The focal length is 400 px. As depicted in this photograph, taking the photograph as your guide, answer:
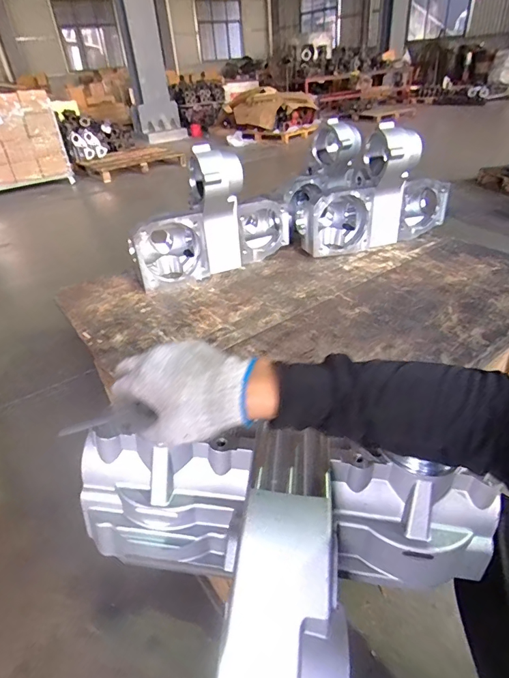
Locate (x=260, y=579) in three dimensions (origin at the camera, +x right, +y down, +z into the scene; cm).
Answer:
(0.5, 20.7, 34.6)

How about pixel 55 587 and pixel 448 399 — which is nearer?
pixel 448 399

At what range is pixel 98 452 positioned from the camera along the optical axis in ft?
1.508

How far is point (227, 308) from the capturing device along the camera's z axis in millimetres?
1024

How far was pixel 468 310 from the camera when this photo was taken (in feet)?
3.026

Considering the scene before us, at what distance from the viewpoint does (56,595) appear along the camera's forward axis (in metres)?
0.993

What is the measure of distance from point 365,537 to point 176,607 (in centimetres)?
65.8

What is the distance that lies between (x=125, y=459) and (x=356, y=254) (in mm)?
994

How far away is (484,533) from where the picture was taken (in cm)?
42.7

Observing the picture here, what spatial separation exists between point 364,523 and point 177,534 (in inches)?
8.08

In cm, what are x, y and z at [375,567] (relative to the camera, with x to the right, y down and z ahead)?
(13.2, 25.0, 43.8)

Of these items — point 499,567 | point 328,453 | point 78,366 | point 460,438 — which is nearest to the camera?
point 460,438

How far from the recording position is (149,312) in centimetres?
104.4

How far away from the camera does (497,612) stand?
56.0 centimetres

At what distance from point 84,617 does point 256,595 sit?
80.4 centimetres

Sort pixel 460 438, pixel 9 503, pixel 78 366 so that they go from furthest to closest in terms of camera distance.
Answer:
pixel 78 366
pixel 9 503
pixel 460 438

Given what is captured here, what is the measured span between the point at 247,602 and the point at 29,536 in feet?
3.541

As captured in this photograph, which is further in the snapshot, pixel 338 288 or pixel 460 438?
pixel 338 288

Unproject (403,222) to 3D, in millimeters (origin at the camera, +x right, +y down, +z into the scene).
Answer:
(506, -395, 1361)

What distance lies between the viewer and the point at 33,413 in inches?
60.26

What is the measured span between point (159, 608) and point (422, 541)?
2.384ft

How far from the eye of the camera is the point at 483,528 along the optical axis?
1.399ft

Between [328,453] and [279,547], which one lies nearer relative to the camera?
[279,547]
